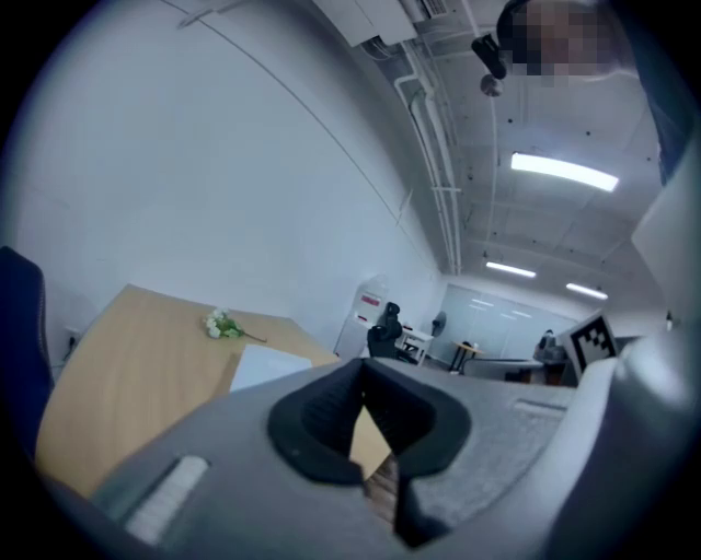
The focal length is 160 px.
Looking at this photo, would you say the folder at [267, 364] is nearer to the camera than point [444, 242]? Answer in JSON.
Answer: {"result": true}
